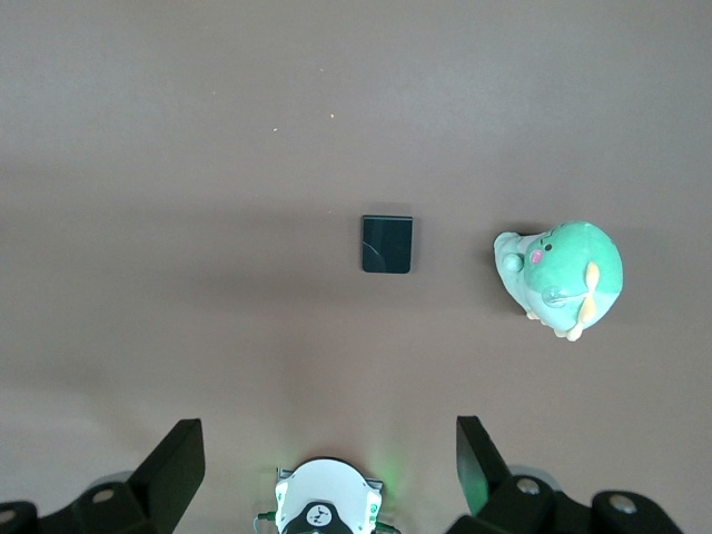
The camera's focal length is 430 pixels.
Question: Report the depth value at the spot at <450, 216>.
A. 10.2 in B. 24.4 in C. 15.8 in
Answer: B.

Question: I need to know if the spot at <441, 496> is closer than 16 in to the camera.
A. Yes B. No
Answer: B.

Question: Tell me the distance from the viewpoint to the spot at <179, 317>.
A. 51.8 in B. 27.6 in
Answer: B.

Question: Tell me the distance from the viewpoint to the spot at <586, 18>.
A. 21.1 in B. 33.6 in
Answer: A.

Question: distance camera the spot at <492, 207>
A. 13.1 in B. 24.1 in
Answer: B.

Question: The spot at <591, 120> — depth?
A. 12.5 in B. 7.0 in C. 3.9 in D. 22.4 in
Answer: D.

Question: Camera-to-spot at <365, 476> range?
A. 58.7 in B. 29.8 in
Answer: B.

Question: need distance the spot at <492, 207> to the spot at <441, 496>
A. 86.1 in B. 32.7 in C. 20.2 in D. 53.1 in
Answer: C.

